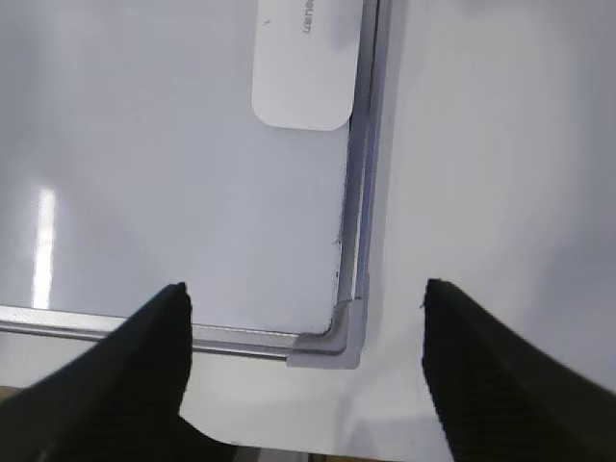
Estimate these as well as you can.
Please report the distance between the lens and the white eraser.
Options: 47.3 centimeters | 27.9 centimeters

27.9 centimeters

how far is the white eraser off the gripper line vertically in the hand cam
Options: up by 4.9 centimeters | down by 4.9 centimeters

up by 4.9 centimeters

